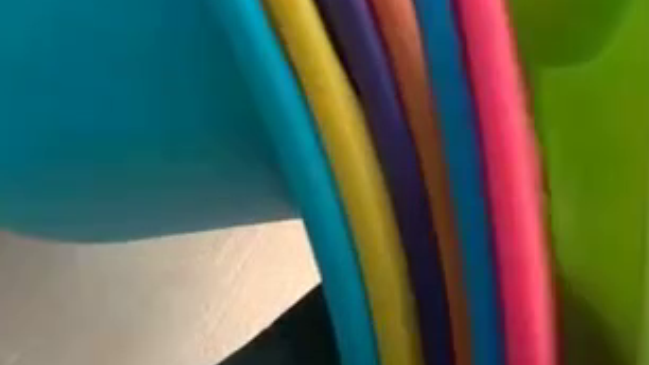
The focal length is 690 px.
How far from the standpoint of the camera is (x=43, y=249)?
0.11 meters

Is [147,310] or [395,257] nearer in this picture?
[395,257]

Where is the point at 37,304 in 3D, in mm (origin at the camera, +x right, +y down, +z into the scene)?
(-41, 18, 106)

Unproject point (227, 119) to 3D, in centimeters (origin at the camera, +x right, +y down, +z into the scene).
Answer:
(-0.9, -0.6, 6.4)

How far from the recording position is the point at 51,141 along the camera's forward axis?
0.07 metres

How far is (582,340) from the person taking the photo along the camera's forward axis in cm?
6.5

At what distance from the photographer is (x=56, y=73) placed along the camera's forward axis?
6.6cm

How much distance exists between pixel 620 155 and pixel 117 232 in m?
0.06

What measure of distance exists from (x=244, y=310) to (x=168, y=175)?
0.07 metres

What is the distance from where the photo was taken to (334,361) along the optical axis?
68 mm

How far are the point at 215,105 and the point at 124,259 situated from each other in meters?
0.06

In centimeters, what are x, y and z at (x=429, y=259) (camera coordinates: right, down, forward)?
(0.9, 0.7, 6.0)

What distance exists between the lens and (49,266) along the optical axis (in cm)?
10.9

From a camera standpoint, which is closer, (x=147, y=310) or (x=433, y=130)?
(x=433, y=130)

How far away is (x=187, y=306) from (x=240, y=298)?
1.4 centimetres

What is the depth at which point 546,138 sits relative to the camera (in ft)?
0.21

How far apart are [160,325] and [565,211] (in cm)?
8.1

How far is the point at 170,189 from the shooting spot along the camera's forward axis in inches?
2.85

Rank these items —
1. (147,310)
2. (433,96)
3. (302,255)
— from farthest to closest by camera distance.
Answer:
(302,255) → (147,310) → (433,96)

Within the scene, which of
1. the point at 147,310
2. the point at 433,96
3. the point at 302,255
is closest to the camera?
the point at 433,96

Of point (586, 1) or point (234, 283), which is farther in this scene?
point (234, 283)

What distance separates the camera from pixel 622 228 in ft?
0.20

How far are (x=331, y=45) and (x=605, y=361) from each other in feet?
0.13
